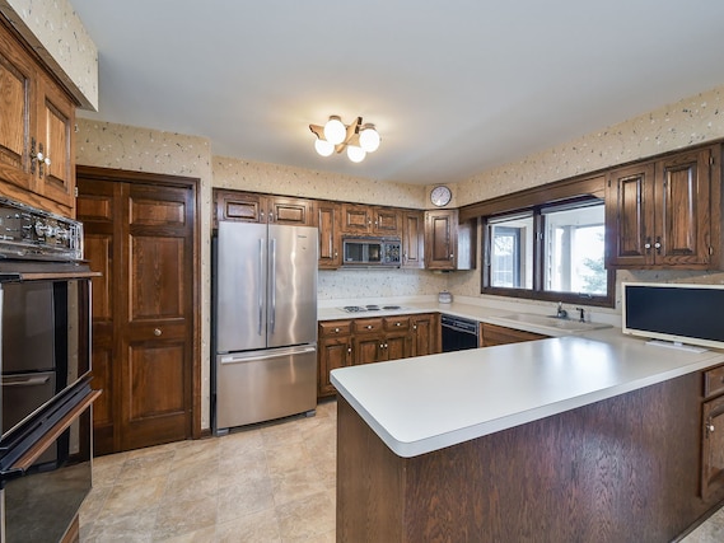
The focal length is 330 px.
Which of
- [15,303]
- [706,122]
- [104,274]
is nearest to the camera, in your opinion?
[15,303]

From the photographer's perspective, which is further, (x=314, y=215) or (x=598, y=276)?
(x=314, y=215)

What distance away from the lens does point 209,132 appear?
2.76 m

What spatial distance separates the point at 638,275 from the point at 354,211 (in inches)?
108

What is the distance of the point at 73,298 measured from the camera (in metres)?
1.43

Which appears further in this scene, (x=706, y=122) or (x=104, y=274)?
(x=104, y=274)

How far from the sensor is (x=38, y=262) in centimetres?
119

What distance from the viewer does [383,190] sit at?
4.08m

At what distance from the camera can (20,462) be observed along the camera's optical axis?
101 cm

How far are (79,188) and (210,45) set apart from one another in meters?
1.59

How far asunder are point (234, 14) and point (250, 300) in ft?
6.66

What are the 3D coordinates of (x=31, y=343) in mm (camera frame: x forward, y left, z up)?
(1162, 1100, -242)

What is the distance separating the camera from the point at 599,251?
290 centimetres

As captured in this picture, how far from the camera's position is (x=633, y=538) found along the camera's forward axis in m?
1.44

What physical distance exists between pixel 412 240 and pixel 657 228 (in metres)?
2.45

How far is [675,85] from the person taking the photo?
1881 mm

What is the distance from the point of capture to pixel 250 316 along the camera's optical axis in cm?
291

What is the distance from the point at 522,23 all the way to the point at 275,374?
2.98 meters

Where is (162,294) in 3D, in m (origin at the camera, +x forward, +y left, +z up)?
(2.72, 1.58, -0.18)

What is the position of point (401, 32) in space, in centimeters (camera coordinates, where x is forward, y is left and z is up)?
(153, -19, 112)

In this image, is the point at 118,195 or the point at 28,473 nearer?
the point at 28,473

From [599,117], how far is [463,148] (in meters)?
1.03

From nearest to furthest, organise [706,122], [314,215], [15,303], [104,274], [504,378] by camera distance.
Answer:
1. [15,303]
2. [504,378]
3. [706,122]
4. [104,274]
5. [314,215]
